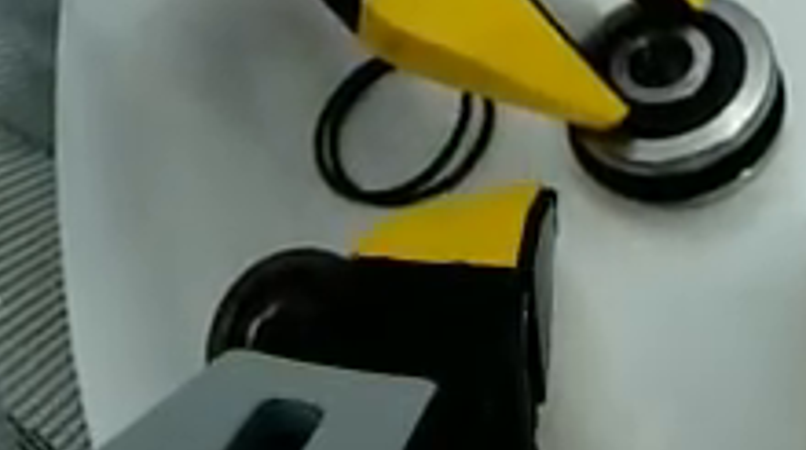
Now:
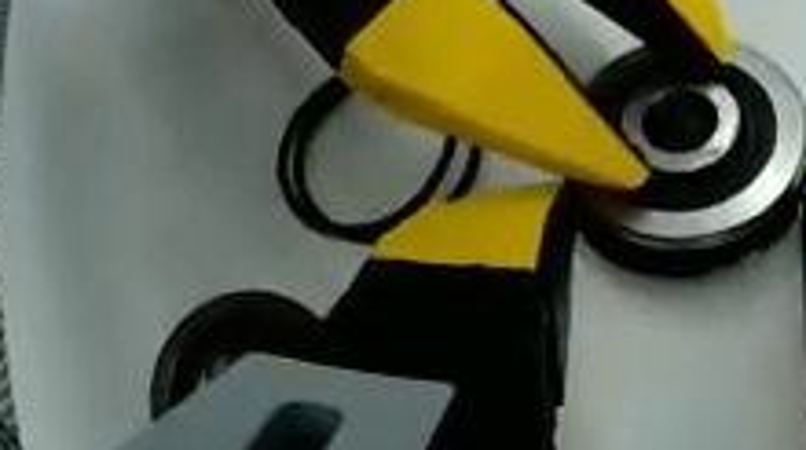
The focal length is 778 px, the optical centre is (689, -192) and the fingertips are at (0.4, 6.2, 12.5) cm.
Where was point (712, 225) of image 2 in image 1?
[690, 148]
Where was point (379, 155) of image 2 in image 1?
[403, 127]
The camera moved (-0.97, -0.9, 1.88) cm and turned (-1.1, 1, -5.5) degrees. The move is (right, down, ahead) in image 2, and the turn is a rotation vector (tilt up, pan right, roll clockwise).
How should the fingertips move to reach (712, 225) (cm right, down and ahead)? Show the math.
In image 1: (690, 148)
Lens distortion: too large to triangulate
Estimated depth ≈ 10.7 cm
Right of the camera ≈ 0.4 cm
Down from the camera ≈ 6.4 cm
Offset = (right, down, depth) − fingertips = (0.4, 6.4, 10.7) − (0.4, 6.2, 12.5) = (0.0, 0.2, -1.8) cm
Between the fingers? yes
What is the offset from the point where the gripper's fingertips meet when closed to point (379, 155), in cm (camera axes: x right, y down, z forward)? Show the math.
In image 1: (403, 127)
Lens distortion: too large to triangulate
Estimated depth ≈ 14.0 cm
Right of the camera ≈ -6.4 cm
Down from the camera ≈ 7.2 cm
Offset = (right, down, depth) − fingertips = (-6.4, 7.2, 14.0) − (0.4, 6.2, 12.5) = (-6.8, 1.0, 1.5) cm
Between the fingers? no
